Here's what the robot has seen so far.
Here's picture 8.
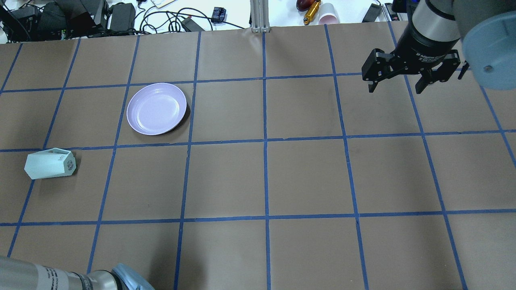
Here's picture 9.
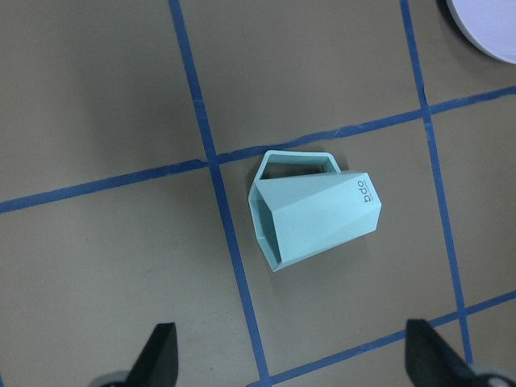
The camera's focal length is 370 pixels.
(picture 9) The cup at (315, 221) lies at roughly 32cm from the camera.
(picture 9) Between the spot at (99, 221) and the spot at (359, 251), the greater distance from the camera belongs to the spot at (359, 251).
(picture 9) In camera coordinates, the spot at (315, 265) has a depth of 40cm.
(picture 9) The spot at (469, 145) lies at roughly 43cm from the camera.
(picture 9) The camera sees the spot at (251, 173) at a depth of 38cm.
